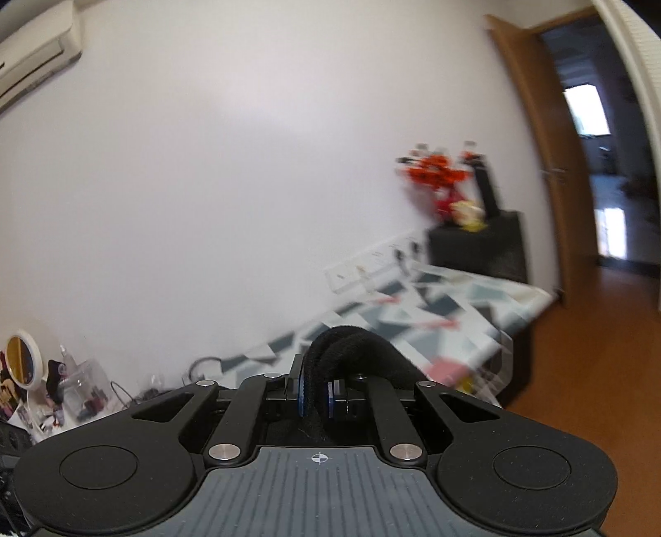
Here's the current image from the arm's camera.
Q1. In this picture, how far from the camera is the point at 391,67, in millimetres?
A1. 1174 millimetres from the camera.

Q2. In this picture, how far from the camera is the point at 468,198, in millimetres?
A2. 1331 millimetres from the camera.

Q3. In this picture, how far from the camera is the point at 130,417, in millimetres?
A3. 63 millimetres from the camera.

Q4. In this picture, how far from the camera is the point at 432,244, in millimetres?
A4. 1241 millimetres from the camera.

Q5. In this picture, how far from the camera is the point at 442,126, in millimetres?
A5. 1289 millimetres from the camera.

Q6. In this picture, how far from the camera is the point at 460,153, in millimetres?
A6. 1339 millimetres from the camera.

